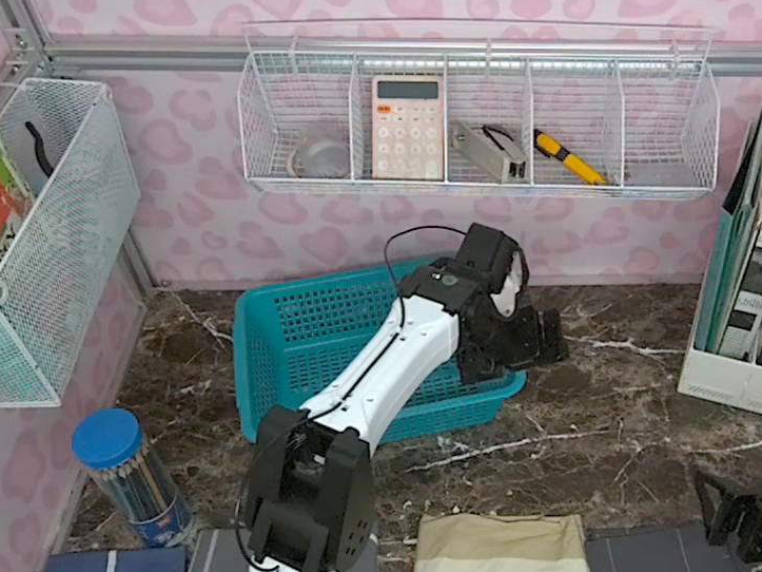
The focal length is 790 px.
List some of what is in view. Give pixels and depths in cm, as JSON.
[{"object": "blue lidded pencil jar", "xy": [111, 444], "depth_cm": 80.7}, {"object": "metal tape roll", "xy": [328, 163], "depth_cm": 98.7}, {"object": "green folder", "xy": [735, 233], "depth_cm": 89.4}, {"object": "grey stapler", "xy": [499, 159], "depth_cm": 91.0}, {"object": "pink white calculator", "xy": [407, 146], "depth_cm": 96.8}, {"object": "yellow utility knife", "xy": [584, 172], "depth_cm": 98.9}]
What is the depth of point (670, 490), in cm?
100.3
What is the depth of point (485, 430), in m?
1.058
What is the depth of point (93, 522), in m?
0.979
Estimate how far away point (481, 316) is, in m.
0.775
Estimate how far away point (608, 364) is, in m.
1.131
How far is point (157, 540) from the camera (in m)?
0.942
